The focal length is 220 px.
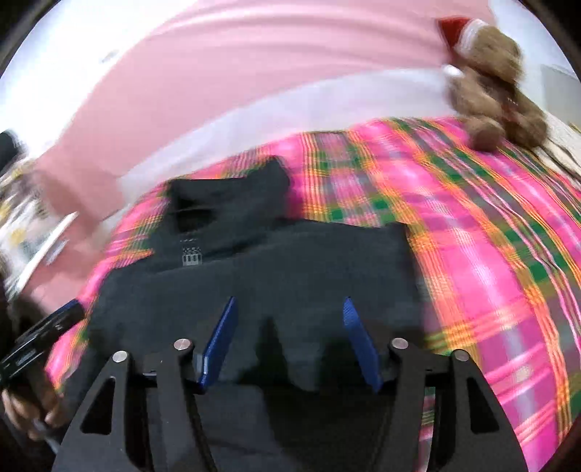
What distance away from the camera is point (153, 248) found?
36.3 centimetres

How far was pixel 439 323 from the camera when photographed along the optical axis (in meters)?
0.177

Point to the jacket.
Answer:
(276,269)

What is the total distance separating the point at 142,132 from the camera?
655 millimetres

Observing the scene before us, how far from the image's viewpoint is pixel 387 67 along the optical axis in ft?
1.529

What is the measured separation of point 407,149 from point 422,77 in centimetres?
32.6

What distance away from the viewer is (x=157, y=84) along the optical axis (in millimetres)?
529

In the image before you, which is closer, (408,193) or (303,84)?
(408,193)

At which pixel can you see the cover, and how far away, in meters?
[472, 236], 0.232 meters

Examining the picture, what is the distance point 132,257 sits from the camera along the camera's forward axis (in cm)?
47.0

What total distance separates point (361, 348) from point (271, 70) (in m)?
0.715

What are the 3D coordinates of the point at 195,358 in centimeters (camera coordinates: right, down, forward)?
(-3.2, 4.0, 6.5)

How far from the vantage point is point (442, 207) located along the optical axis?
0.291 meters

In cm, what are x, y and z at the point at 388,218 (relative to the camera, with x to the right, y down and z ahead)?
(15.0, -3.8, 31.1)

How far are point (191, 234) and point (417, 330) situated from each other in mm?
328

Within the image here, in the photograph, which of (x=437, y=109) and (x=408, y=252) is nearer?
(x=408, y=252)

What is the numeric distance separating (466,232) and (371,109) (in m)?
0.521

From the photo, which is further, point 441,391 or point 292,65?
point 292,65

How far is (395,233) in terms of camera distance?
217 millimetres
